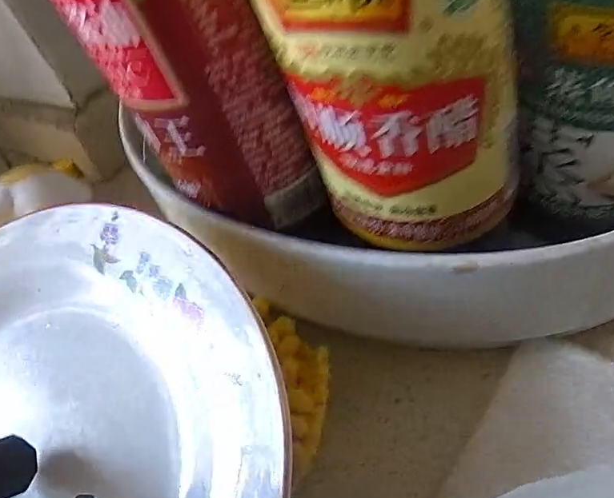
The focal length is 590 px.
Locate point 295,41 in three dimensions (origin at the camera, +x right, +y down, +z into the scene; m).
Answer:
(-0.001, -0.048, 0.133)

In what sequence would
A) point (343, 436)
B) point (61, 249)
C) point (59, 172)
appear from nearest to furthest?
point (61, 249) < point (343, 436) < point (59, 172)

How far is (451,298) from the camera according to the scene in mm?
171

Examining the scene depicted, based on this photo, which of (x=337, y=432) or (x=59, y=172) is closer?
(x=337, y=432)

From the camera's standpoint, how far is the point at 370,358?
211mm

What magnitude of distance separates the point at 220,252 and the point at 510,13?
123 millimetres

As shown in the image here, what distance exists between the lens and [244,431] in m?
0.126

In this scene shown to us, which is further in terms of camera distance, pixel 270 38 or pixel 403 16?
pixel 270 38

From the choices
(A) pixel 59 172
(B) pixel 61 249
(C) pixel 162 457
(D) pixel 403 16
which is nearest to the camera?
(D) pixel 403 16

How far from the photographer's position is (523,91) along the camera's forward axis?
0.164 meters

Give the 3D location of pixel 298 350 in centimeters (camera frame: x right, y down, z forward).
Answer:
(-0.3, 3.4, 20.2)

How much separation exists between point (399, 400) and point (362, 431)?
17mm

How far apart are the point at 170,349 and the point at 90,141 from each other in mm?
207

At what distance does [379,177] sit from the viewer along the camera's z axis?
0.156 meters

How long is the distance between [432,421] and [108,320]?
10.9 cm

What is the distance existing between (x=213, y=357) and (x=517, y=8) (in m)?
0.120

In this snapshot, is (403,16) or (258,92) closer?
(403,16)

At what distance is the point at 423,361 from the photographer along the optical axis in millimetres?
205

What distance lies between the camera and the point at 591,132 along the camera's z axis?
16.0cm

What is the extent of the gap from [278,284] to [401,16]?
4.17 inches

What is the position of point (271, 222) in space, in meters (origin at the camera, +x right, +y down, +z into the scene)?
(-0.012, -0.009, 0.205)

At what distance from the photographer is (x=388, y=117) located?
0.456 ft

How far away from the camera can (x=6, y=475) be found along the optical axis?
0.471 ft
